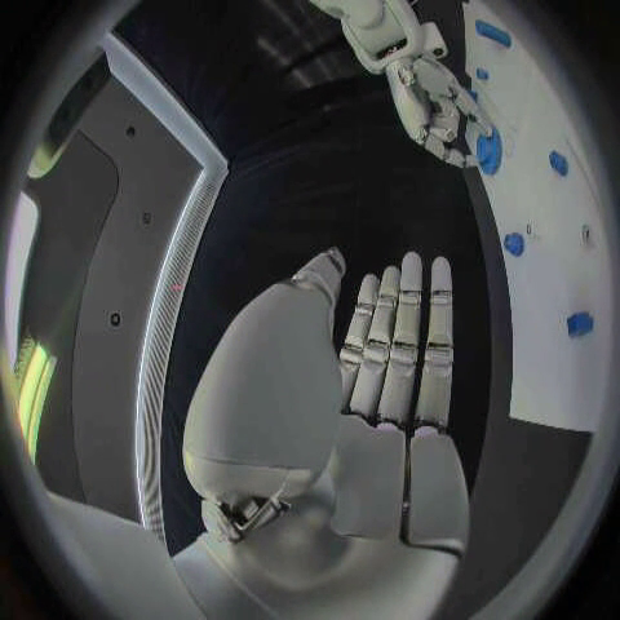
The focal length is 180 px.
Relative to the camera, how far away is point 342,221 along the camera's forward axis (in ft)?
2.249

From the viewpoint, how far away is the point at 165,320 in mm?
1016

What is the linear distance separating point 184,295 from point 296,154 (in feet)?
3.713

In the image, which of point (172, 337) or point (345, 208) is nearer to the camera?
point (345, 208)

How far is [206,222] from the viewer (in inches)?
48.35

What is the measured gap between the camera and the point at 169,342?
1028 mm

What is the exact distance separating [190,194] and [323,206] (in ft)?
3.973

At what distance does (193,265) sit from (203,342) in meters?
0.601

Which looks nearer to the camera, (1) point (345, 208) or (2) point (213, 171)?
(1) point (345, 208)

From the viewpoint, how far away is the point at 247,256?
0.877 meters

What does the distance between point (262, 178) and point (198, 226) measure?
25.07 inches

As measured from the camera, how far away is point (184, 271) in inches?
44.00

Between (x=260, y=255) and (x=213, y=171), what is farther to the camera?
(x=213, y=171)

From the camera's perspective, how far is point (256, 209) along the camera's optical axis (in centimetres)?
95.8

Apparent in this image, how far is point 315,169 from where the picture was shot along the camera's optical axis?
0.834 metres

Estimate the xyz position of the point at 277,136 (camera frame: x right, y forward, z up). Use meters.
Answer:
(-0.278, 1.092, 1.086)

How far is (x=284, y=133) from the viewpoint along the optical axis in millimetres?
1064

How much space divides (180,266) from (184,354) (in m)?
0.551

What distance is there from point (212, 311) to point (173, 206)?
0.866 meters

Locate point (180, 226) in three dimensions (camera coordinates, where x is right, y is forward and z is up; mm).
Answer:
(-1041, 1084, 527)

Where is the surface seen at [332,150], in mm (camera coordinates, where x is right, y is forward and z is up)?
(111, 824, 718)
